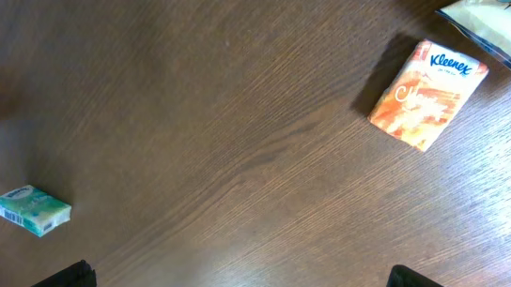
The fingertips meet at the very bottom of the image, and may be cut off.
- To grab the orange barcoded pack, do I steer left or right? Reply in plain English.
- It's right for the orange barcoded pack.
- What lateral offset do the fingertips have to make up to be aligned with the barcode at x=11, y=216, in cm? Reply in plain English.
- For the barcode at x=11, y=216: 29.0 cm left.
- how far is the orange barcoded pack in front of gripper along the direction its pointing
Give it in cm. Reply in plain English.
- It's 17.0 cm.
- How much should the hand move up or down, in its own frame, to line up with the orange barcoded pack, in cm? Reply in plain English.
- A correction of 4.0 cm up.
